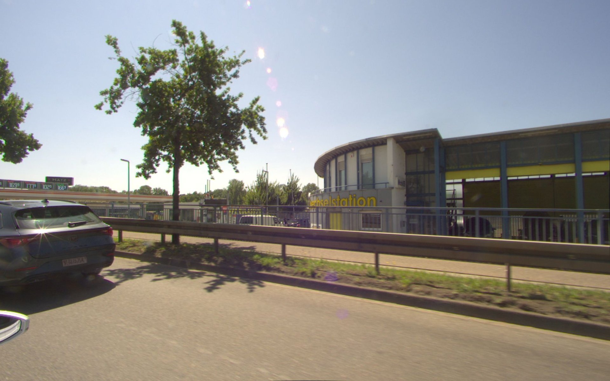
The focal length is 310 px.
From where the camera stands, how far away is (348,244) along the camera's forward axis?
545 cm

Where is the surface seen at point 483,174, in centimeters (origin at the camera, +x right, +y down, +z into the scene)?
(1006, -118, 1764)

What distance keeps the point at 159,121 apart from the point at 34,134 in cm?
1236

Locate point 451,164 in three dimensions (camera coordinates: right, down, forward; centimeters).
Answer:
(869, -182, 1857)

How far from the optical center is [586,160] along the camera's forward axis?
15171 mm

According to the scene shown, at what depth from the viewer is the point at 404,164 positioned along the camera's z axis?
1999cm

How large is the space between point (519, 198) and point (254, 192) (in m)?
24.1

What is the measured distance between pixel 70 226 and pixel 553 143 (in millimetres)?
19989

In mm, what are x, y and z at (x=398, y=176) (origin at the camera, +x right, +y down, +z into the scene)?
(5586, -1146, 18700)

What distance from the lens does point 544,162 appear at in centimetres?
1617

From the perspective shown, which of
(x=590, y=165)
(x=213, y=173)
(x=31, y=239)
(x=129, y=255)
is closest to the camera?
(x=31, y=239)

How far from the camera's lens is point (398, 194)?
18.6m

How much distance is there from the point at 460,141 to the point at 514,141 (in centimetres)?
262

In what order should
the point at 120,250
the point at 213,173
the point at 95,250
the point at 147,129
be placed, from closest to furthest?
1. the point at 95,250
2. the point at 120,250
3. the point at 147,129
4. the point at 213,173

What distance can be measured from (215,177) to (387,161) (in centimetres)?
1096

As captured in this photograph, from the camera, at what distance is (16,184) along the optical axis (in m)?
39.4

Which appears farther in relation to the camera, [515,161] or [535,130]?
[515,161]

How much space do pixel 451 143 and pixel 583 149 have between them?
593 cm

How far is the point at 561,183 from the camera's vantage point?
23732 mm

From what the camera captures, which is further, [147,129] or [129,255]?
[147,129]

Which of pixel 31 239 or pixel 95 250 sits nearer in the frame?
pixel 31 239

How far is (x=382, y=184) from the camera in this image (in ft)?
62.9

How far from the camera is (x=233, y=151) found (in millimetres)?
10395
